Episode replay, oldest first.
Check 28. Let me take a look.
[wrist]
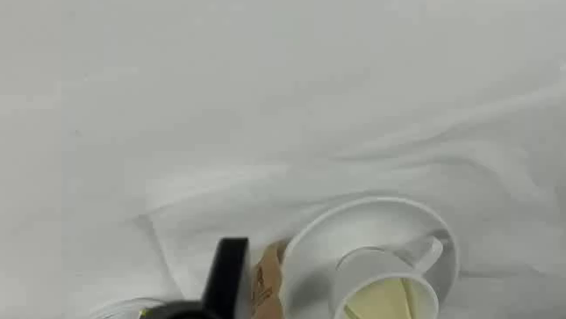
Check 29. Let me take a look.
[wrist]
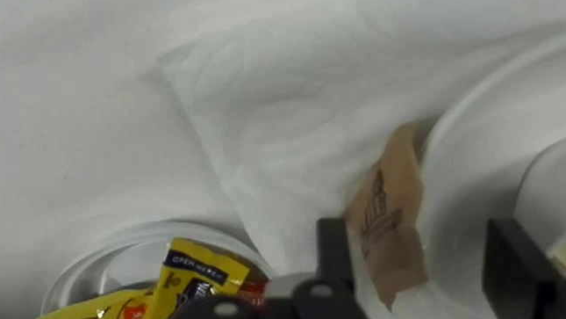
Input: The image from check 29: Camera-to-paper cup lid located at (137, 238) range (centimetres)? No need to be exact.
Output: Relative to the camera, the paper cup lid located at (137, 238) sits at a depth of 23 centimeters.
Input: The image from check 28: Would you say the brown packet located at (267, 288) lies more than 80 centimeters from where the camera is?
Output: No
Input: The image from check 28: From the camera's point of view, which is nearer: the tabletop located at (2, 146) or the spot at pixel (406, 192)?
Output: Out of the tabletop located at (2, 146) and the spot at pixel (406, 192), closest to the camera is the tabletop located at (2, 146).
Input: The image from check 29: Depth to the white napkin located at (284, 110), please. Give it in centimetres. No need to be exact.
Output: The white napkin located at (284, 110) appears at a camera distance of 20 centimeters.
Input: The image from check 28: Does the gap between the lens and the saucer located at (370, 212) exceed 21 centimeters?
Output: Yes
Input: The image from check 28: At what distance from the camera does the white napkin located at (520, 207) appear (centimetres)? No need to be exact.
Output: The distance between the lens and the white napkin located at (520, 207) is 41 centimeters.
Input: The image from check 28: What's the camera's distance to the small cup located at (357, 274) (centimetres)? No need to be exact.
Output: The camera is separated from the small cup located at (357, 274) by 37 centimeters.
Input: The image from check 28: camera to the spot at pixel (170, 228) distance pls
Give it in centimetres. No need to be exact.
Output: From where the picture was taken, the spot at pixel (170, 228) is about 37 centimeters away.
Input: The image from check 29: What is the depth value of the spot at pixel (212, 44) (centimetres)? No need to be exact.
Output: The distance between the lens and the spot at pixel (212, 44) is 19 centimeters.
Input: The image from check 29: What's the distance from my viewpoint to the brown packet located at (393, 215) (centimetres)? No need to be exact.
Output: The distance from the camera to the brown packet located at (393, 215) is 19 centimeters.
